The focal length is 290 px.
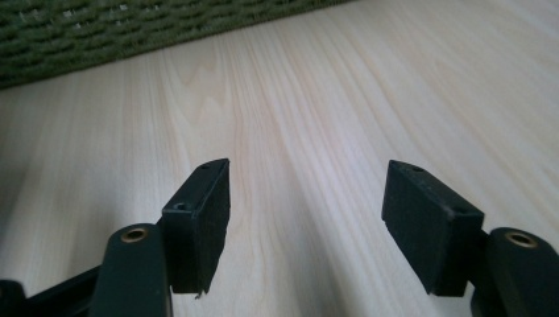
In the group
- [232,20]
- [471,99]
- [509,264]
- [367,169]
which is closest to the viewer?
[509,264]

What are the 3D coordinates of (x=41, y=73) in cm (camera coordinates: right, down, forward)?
(-18.8, -6.7, 22.5)

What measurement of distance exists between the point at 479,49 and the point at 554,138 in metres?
0.09

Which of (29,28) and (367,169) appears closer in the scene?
(367,169)

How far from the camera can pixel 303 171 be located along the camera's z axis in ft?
0.56

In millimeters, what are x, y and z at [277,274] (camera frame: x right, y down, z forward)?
(-1, 57, 140)

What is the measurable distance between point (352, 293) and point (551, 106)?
0.18 m

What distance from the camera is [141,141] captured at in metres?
0.19

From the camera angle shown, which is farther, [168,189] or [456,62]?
[456,62]

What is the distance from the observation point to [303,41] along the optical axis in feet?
0.79

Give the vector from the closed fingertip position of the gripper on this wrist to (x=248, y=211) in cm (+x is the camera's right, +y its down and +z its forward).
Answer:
(-2.6, 2.3, 4.7)

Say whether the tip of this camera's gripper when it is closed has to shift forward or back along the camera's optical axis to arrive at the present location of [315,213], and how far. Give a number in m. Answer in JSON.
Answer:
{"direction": "forward", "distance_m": 0.044}

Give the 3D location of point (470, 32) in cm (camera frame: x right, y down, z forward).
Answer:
(15.4, -10.2, 23.0)

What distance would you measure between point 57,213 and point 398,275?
192 mm

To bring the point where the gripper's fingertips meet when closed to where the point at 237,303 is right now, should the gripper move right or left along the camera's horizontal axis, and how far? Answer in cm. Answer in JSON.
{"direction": "left", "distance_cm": 2.8}

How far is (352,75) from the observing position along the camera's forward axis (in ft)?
0.70

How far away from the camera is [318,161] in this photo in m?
0.17

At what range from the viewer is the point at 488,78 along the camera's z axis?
0.20 meters

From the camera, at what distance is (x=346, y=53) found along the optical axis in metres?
0.23

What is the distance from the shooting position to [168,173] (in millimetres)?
177

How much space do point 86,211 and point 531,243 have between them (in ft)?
0.65

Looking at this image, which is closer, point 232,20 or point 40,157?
point 40,157

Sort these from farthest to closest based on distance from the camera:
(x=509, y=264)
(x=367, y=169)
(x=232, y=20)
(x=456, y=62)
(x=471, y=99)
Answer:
(x=232, y=20), (x=456, y=62), (x=471, y=99), (x=367, y=169), (x=509, y=264)

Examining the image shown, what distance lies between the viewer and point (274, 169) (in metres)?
0.17

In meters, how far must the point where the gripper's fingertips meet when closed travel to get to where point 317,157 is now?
0.07

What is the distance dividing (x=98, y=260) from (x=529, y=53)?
0.32m

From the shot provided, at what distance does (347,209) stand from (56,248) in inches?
6.35
